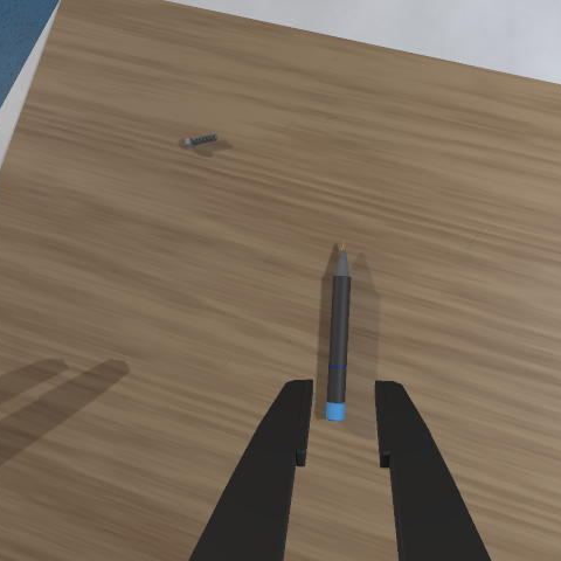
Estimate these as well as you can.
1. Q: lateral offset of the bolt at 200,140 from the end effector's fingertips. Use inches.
left by 3.5 inches
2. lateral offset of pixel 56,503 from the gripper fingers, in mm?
left by 169 millimetres
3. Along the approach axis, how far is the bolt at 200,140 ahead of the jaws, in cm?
17.8 centimetres
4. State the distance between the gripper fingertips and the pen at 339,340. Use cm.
11.6 centimetres
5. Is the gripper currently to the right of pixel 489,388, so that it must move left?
nope
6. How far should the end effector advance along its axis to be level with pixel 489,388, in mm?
94 millimetres
